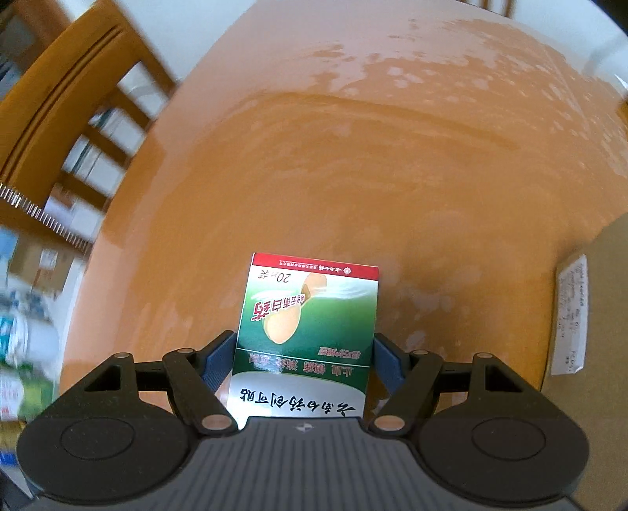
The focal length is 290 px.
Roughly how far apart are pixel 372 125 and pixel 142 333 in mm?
239

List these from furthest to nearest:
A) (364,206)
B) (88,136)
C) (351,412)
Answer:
(88,136), (364,206), (351,412)

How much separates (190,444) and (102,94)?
0.441 metres

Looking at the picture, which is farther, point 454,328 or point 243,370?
point 454,328

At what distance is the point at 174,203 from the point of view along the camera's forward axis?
21.4cm

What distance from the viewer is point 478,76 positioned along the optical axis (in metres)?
0.222

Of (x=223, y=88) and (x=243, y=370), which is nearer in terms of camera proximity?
(x=243, y=370)

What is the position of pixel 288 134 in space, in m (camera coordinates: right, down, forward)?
(-0.014, -0.109, 0.219)

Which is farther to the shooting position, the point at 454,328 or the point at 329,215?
the point at 329,215

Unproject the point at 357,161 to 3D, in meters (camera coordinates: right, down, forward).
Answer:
(0.038, -0.080, 0.204)

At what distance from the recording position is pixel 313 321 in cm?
12.3

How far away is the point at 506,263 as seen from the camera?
6.66 inches

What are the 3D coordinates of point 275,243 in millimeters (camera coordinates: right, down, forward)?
(-20, -18, 193)

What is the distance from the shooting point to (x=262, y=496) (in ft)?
0.113

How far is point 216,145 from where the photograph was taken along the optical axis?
0.226m

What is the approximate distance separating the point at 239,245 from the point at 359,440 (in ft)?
0.539

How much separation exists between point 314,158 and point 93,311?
219 millimetres

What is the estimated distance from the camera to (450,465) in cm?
3.8

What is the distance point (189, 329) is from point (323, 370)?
108 millimetres

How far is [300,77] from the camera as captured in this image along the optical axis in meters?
0.241

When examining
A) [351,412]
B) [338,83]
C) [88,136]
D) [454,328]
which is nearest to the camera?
[351,412]

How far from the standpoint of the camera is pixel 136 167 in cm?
23.5

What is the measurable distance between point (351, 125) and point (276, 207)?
9.3 centimetres
